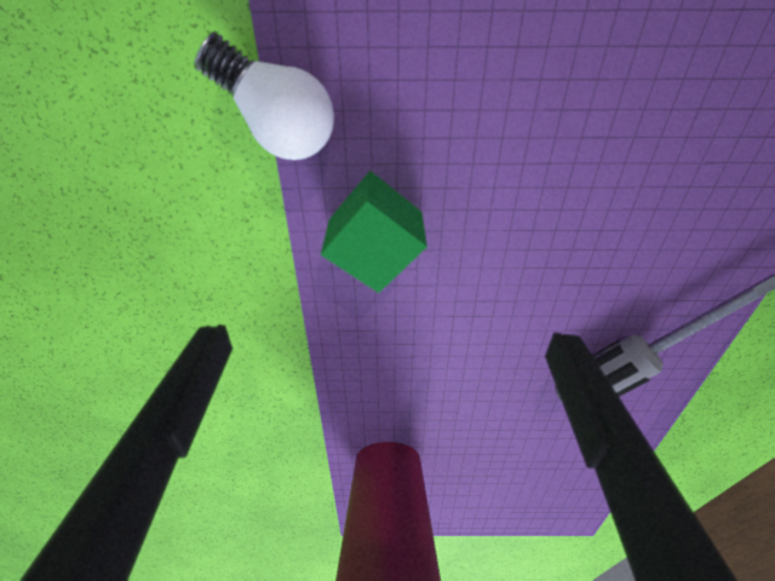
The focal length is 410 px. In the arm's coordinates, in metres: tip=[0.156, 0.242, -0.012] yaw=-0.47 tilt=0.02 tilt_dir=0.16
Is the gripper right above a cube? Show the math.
Cube: pixel (374, 234)
Spot straight below the gripper: (388, 250)
Error right in the picture ≈ -0.005 m
Error up in the picture ≈ 0.007 m
Picture right, in the arm's axes = (cos(yaw), sin(yaw)) = (cos(-0.47), sin(-0.47)) = (0.892, -0.453)
Picture up, in the arm's axes = (-sin(yaw), cos(yaw)) = (0.453, 0.892)
Move = error right × picture right + error up × picture up = -0.005 × (0.892, -0.453) + 0.007 × (0.453, 0.892) = (-0.001, 0.009) m
Goal = tip + move = (0.156, 0.242) + (-0.001, 0.009) = (0.155, 0.251) m
Length of the move = √((-0.001)² + 0.009²) = 0.009 m
Lined up (within 0.02 m)? 0.009 < 0.02, so yes
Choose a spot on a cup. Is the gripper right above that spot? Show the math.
Cup: pixel (388, 518)
Spot straight below the gripper: (388, 250)
Error right in the picture ≈ 0.002 m
Error up in the picture ≈ -0.173 m
Picture right, in the arm's axes = (cos(yaw), sin(yaw)) = (cos(-0.47), sin(-0.47)) = (0.892, -0.453)
Picture up, in the arm's axes = (-sin(yaw), cos(yaw)) = (0.453, 0.892)
Move = error right × picture right + error up × picture up = 0.002 × (0.892, -0.453) + (-0.173) × (0.453, 0.892) = (-0.077, -0.155) m
Goal = tip + move = (0.156, 0.242) + (-0.077, -0.155) = (0.079, 0.087) m
Length of the move = √((-0.077)² + (-0.155)²) = 0.173 m
Lined up (within 0.02 m)? 0.173 ≥ 0.02, so no
